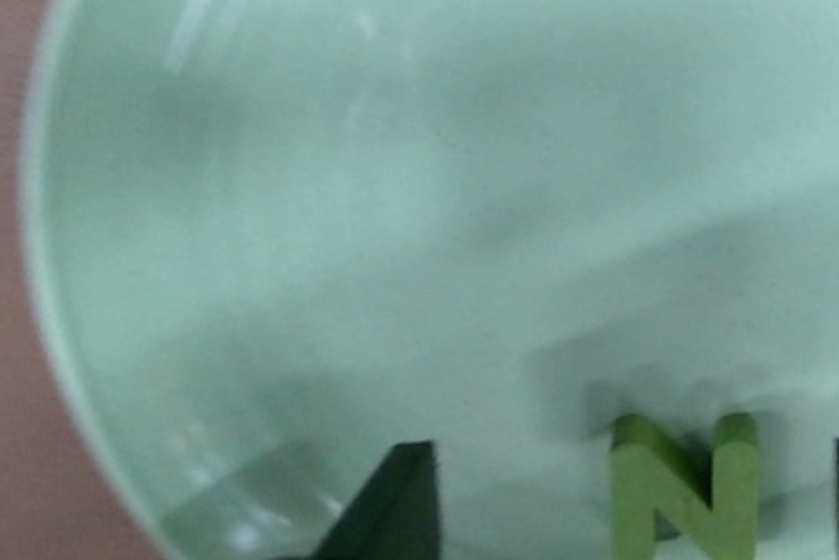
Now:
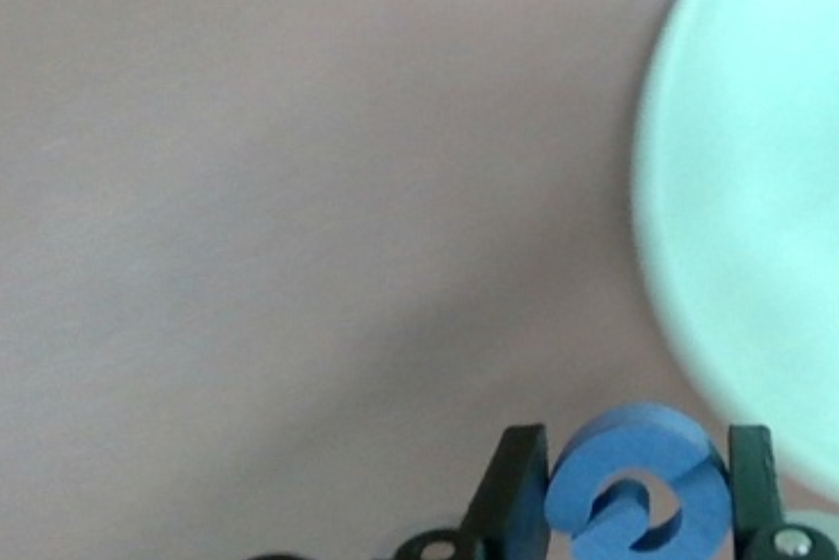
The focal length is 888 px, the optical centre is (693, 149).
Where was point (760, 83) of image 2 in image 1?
[301, 48]
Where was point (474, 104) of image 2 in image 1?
out of view
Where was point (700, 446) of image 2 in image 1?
moved
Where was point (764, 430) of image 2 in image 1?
on the gripper
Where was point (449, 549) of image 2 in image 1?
on the gripper
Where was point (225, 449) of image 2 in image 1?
out of view
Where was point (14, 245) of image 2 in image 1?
out of view
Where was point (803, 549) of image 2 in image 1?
on the gripper
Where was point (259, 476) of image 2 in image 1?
out of view
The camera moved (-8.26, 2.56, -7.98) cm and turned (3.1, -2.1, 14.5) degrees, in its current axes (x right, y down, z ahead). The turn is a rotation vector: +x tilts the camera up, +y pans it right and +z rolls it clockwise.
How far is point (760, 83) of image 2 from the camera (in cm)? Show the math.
Same point in image 1: (301, 48)
Lens distortion: small
With the camera's turn undone = (301, 48) rotated by (-3.1, 2.1, -14.5) degrees = (333, 192)
Shift in x = 333 − 760 = -427 px
Pixels from centre = 333 − 693 = -360 px
Depth = (focal length × move right − pixels from centre × move ahead) / shift = (888 × (-8.26) − (-360) × (-7.98)) / (-427) = (-7334.88 − 2872.8) / (-427) = -10207.68 / (-427) = 23.9 cm
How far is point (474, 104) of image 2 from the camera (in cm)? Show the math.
Same point in image 1: out of view, so can't triangulate
Estimated depth ≈ 24.2 cm
